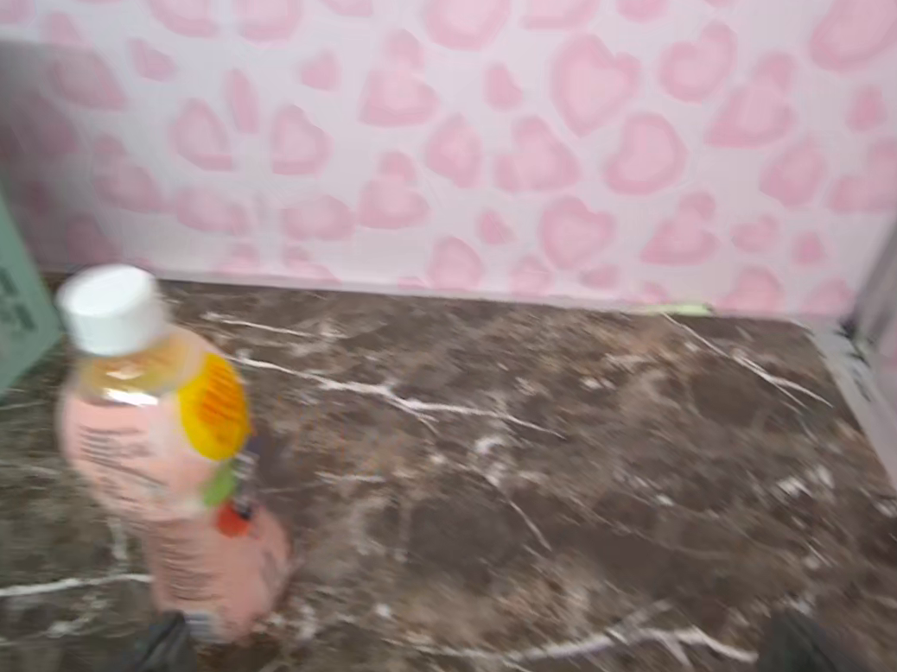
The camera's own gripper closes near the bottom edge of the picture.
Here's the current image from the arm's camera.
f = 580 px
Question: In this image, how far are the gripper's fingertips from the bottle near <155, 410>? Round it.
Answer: 18 centimetres

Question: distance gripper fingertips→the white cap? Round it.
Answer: 19 centimetres

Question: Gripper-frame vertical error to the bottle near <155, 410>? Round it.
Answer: down by 4 centimetres

